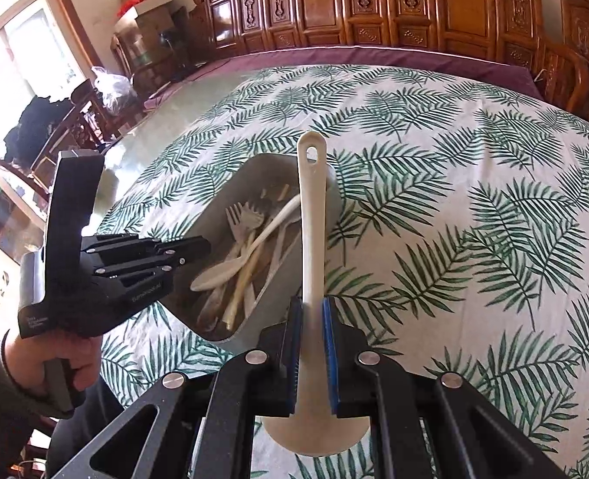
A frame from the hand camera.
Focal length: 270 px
Compute the depth of point (237,87) in camera coordinates. Measure in cm. Round it. Number only.

65

Say whether point (351,217) is located less than 20 cm from the camera that shot this. Write 1 for yes and 0 for no.

0

Estimate the camera's range to point (441,138). Measure in cm. Round it. Number only.

33

What's the depth of point (114,116) in this frame? Measure in cm. Round it. Number only.

138

